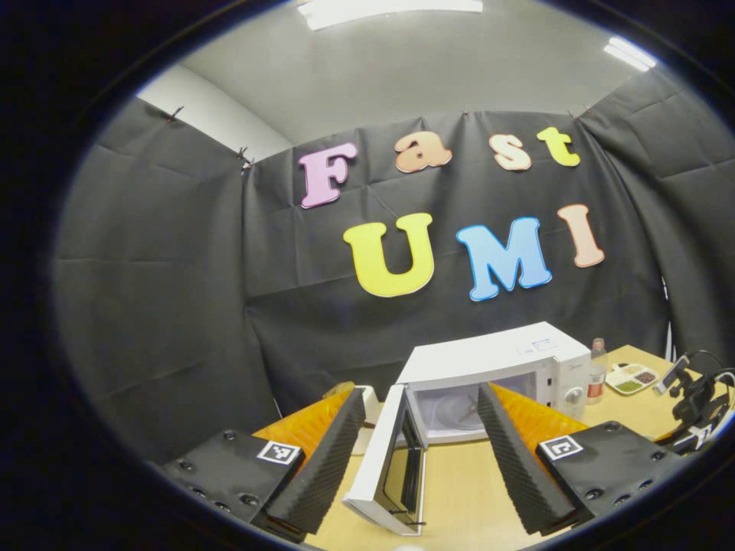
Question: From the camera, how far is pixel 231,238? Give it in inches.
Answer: From the lens, pixel 231,238 is about 37.7 in away.

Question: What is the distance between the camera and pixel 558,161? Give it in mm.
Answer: The distance between the lens and pixel 558,161 is 845 mm.

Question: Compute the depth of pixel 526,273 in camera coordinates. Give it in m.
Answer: Along the camera's viewing axis, pixel 526,273 is 0.819 m out.

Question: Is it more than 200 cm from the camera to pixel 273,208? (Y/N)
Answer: N

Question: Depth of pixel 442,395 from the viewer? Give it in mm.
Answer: Relative to the camera, pixel 442,395 sits at a depth of 669 mm.

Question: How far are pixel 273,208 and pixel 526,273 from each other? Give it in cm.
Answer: The 3D distance between pixel 273,208 and pixel 526,273 comes to 117.7 cm.

